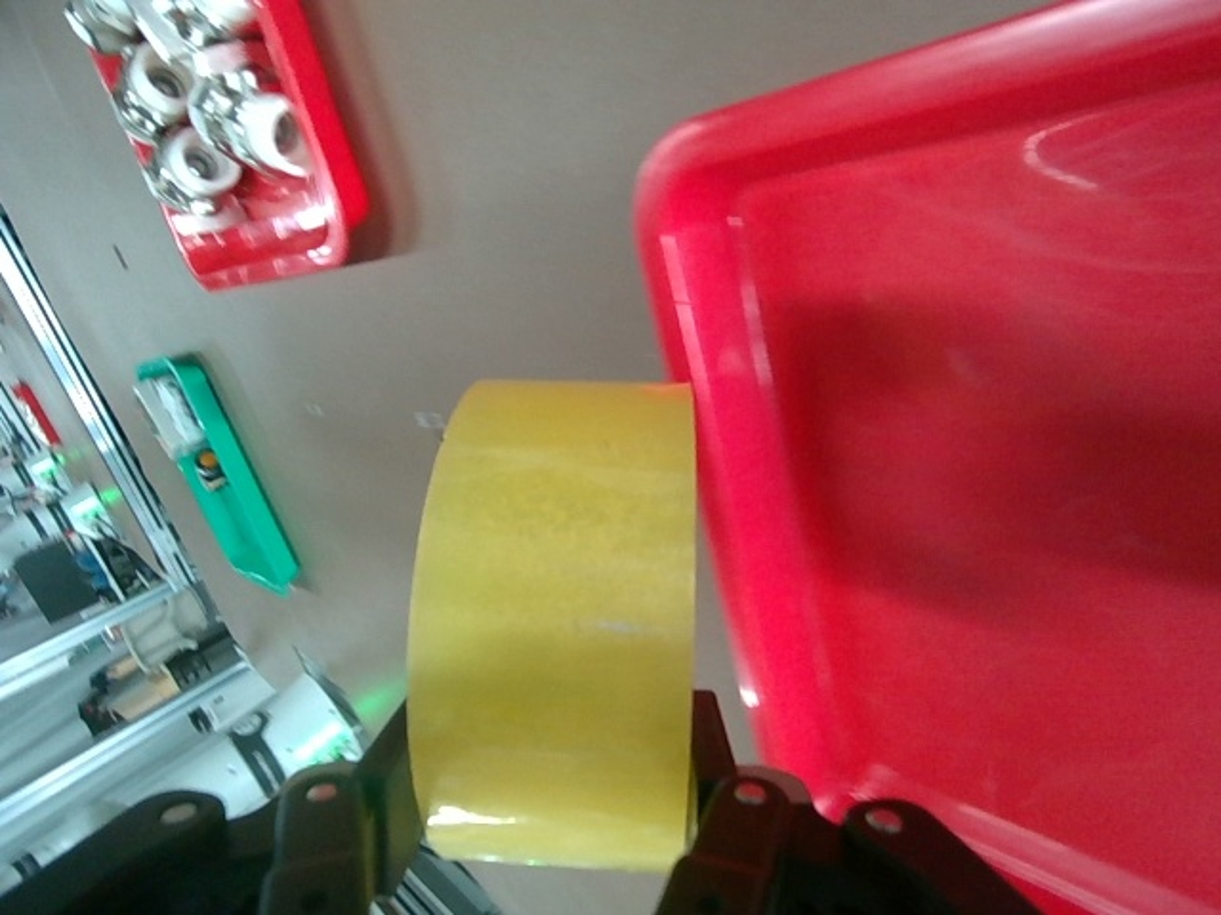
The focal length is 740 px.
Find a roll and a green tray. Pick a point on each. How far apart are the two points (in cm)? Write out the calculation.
Roll: at (554, 589), depth: about 12.2 cm
Green tray: at (239, 513), depth: about 100.1 cm
Offset in the image plane: about 50.5 cm
Depth offset = 100.1 - 12.2 = 87.9 cm
Total distance = sqrt(offset in the image plane^2 + depth offset^2) = sqrt(50.5^2 + 87.9^2) = 101.4 cm
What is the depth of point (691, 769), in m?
0.126
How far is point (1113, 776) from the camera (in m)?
0.253
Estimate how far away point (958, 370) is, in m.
0.230
